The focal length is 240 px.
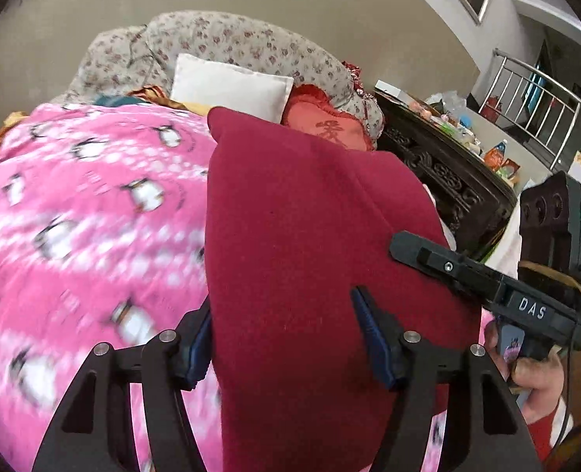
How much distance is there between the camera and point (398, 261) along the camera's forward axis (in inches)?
5.42

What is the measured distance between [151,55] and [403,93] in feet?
4.195

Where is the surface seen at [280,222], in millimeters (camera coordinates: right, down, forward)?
(-5, -7, 128)

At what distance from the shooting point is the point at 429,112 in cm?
107.5

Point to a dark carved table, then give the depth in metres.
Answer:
[444, 171], 0.948 metres

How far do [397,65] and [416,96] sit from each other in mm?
323

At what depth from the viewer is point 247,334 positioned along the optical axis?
0.312 feet

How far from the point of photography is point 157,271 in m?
0.202

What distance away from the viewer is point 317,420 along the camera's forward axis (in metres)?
0.082

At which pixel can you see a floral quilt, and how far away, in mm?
(229, 42), 617 mm

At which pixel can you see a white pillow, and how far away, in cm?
[229, 86], 62.5 cm

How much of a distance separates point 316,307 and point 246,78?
786 millimetres

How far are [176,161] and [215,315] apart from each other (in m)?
0.264

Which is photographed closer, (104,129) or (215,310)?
(215,310)

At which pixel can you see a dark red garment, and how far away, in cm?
[311,250], 12.4 cm

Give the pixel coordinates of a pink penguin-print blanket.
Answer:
(76,219)

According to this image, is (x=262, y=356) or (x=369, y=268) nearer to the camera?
(x=262, y=356)

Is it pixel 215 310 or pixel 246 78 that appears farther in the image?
pixel 246 78

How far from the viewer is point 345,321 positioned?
0.107m

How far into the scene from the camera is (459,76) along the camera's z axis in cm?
131.5

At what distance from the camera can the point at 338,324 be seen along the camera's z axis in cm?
10.5

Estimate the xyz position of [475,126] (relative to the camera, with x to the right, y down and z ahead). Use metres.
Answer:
(1.530, -0.891, 1.399)
